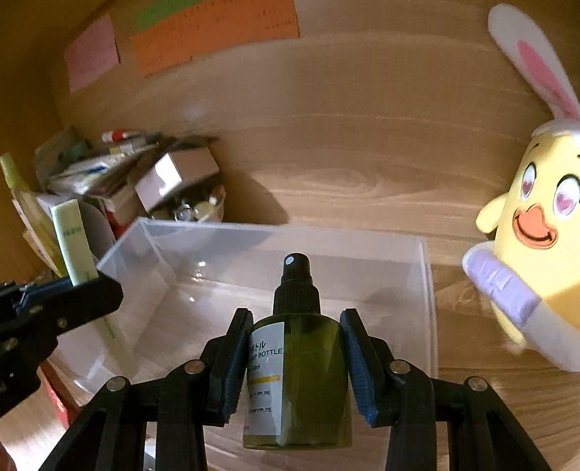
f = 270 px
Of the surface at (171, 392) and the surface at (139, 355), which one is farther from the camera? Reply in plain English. The surface at (139, 355).
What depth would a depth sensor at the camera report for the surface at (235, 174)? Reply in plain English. Approximately 30.7cm.
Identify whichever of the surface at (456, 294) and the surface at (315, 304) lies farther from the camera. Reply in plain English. The surface at (456, 294).
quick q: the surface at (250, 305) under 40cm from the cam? yes
